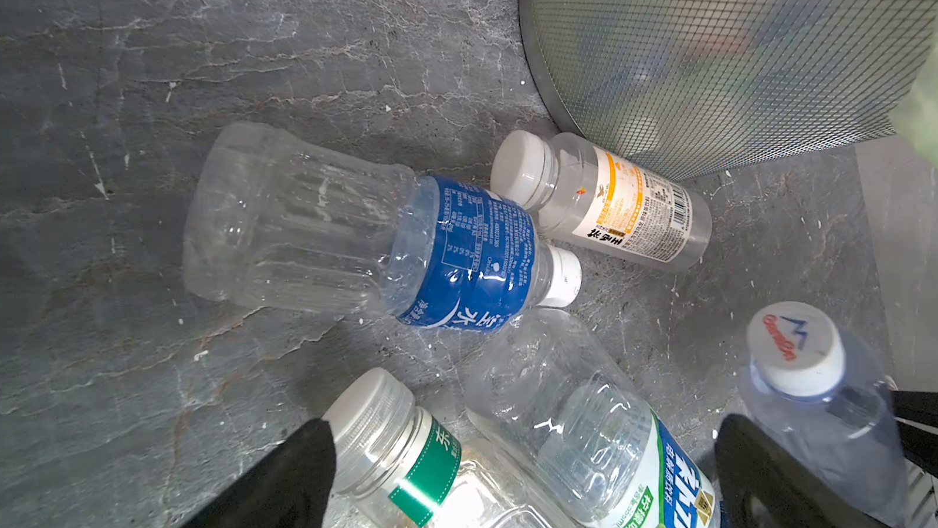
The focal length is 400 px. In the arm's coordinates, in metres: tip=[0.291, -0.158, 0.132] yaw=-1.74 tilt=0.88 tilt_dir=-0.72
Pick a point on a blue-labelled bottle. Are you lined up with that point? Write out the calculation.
Blue-labelled bottle: at (314, 228)
Where the gripper would land if lowered vertically: (413, 396)
Offset right in the image: about -0.045 m
Offset up in the image: about 0.057 m
Image right, in the arm's axes = (cos(yaw), sin(yaw)) = (cos(-1.74), sin(-1.74)) = (-0.168, -0.986)
Image up, in the arm's axes = (-sin(yaw), cos(yaw)) = (0.986, -0.168)
Move = offset right * image right + offset up * image up = -0.045 * (-0.168, -0.986) + 0.057 * (0.986, -0.168) = (0.064, 0.035) m
Target = tip + move = (0.291, -0.158) + (0.064, 0.035) = (0.355, -0.123) m
Length of the move = sqrt(0.064^2 + 0.035^2) = 0.073 m
Lined up (within 0.02 m)? 0.073 >= 0.02, so no
